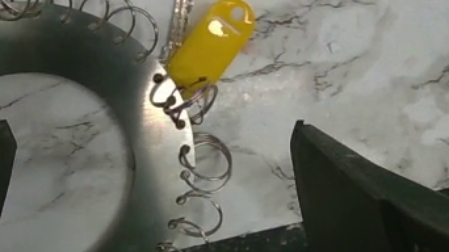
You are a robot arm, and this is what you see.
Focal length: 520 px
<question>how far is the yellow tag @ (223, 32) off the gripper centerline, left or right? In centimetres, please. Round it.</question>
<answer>Estimate: 3 centimetres to the right.</answer>
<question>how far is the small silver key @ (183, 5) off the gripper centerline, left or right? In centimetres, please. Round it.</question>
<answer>Estimate: 1 centimetre to the right.</answer>
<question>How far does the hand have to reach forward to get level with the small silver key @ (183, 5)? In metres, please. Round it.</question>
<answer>It's 0.08 metres.</answer>
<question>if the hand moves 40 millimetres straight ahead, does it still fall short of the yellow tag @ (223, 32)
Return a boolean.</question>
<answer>true</answer>
